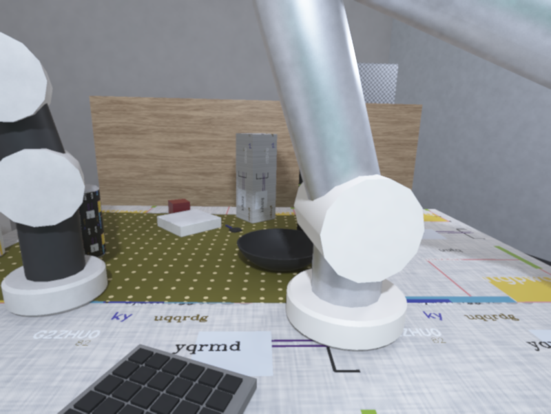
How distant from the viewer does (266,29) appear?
30.7 cm

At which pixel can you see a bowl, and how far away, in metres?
(277,248), 0.610 metres

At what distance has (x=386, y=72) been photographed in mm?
1600

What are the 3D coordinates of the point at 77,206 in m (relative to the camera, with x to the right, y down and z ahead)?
(-0.237, 0.000, 0.394)

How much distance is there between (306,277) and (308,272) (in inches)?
0.62

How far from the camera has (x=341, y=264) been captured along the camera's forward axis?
13.02 inches

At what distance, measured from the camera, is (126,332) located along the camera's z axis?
373 millimetres

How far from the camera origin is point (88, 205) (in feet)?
1.747

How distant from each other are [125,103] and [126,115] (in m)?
0.036

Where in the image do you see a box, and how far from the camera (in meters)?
[189,222], 0.702 meters

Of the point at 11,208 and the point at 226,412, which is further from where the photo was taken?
the point at 11,208

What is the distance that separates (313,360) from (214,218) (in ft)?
1.498

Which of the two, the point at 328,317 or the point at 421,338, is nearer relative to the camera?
the point at 328,317

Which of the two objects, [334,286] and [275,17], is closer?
[275,17]

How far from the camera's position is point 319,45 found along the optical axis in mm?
293

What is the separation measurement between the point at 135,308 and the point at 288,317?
19.8cm

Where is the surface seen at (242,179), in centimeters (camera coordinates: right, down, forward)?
(-8.0, -6.7, 79.0)

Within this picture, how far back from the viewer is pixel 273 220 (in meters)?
0.813

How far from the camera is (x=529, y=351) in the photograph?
35.7 centimetres
